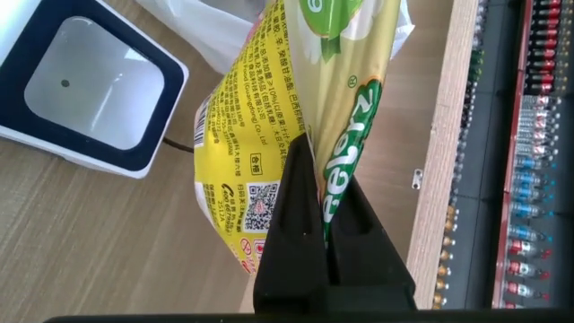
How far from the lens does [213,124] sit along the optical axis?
0.510ft

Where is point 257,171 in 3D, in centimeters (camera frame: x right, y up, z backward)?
(-1.3, -0.5, -14.0)

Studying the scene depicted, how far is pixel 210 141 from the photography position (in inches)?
6.25

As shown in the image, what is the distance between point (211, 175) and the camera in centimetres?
16.0

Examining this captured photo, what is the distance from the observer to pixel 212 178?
16.0 centimetres

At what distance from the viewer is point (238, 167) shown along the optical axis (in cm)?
14.8

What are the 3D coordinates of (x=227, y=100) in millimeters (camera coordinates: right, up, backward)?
(-29, 30, -145)

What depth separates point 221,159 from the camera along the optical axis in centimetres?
15.4

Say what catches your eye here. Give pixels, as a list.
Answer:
- scanner (90, 90)
- packet (269, 126)

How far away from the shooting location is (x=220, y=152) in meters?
0.15

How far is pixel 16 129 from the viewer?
0.551ft
